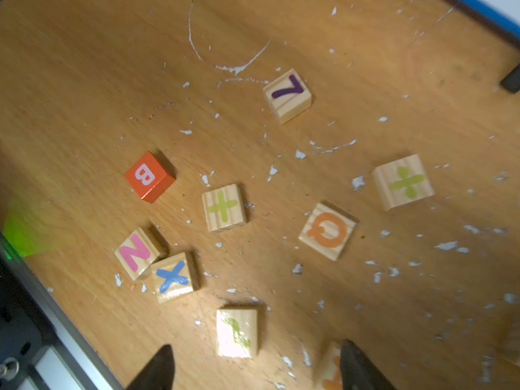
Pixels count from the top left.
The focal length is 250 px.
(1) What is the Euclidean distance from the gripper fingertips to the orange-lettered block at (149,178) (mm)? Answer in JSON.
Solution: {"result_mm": 158}
